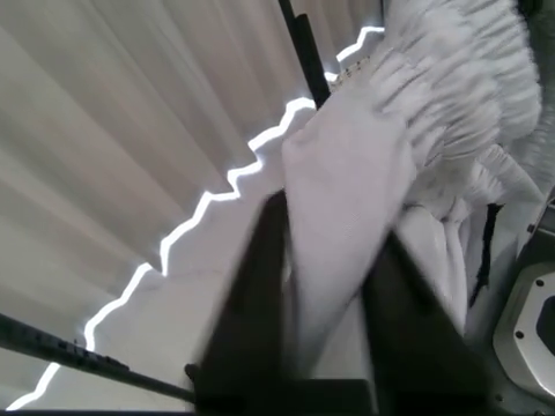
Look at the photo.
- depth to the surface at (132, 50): 1.13 m
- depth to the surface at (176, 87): 1.28 m
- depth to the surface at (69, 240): 1.24 m
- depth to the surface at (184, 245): 1.51 m
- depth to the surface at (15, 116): 0.99 m
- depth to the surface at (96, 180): 1.23 m
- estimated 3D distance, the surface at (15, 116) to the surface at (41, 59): 0.16 m
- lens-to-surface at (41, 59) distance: 0.98 m
